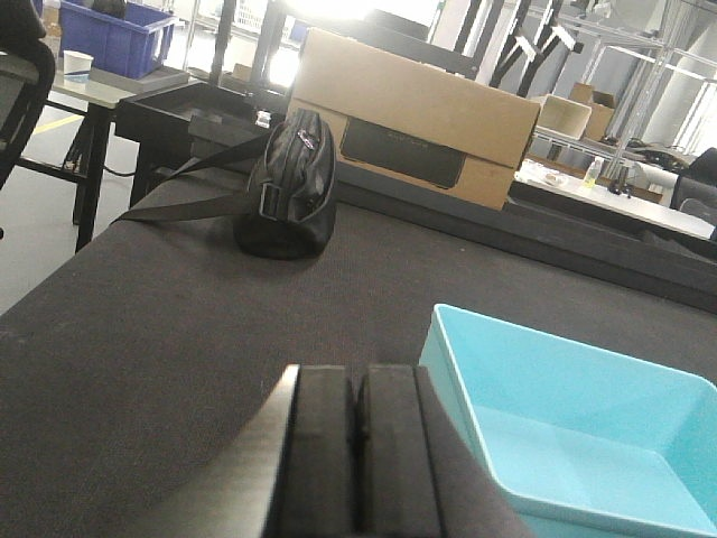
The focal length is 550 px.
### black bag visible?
yes

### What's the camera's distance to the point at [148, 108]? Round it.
around 54 in

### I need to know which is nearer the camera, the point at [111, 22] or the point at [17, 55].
the point at [17, 55]

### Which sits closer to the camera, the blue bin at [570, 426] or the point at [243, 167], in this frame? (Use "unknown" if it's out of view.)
the blue bin at [570, 426]

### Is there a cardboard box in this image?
yes

